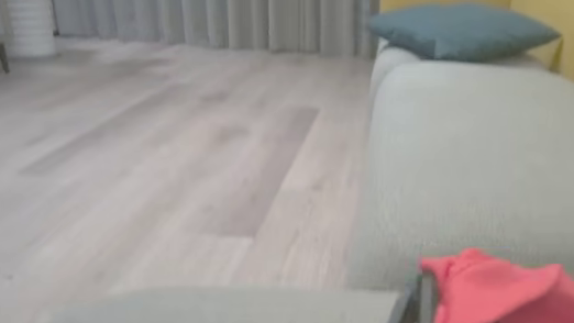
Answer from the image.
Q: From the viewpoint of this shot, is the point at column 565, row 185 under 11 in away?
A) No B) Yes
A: A
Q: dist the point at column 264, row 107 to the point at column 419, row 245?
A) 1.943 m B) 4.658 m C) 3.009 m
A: A
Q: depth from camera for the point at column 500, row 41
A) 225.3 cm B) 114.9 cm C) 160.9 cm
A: C
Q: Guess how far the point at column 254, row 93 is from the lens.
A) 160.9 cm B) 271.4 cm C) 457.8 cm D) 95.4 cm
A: B
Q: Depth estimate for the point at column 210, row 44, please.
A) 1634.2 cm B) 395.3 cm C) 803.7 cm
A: B
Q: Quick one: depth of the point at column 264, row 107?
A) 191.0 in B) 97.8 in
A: B
